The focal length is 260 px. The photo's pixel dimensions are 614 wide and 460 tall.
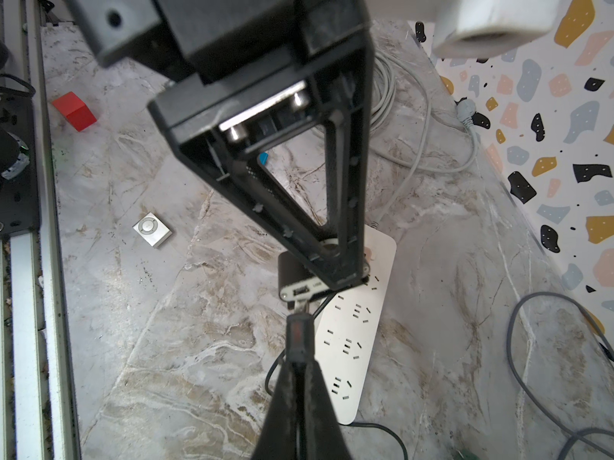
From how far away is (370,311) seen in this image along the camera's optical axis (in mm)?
337

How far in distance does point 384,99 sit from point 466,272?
0.32m

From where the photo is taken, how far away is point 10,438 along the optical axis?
25.1 cm

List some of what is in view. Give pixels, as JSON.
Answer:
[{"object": "black cable plug", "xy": [297, 334]}]

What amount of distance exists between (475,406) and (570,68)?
48.8 cm

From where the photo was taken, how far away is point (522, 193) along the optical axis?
0.51 metres

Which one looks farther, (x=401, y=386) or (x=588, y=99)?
(x=588, y=99)

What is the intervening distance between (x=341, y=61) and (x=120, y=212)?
373 mm

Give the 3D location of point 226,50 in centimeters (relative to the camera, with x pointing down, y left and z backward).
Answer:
(-3.9, 1.9, -5.9)

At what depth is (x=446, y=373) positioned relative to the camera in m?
0.36

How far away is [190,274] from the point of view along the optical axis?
1.089 feet

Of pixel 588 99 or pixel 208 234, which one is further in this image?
pixel 588 99

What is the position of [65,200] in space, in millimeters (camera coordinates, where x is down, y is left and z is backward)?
(-36, 317, -328)

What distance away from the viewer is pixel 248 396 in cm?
30.3

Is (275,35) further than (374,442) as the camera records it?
No

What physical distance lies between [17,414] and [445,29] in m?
0.45

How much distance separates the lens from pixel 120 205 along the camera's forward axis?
1.119 feet

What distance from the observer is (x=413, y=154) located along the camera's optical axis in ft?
1.57
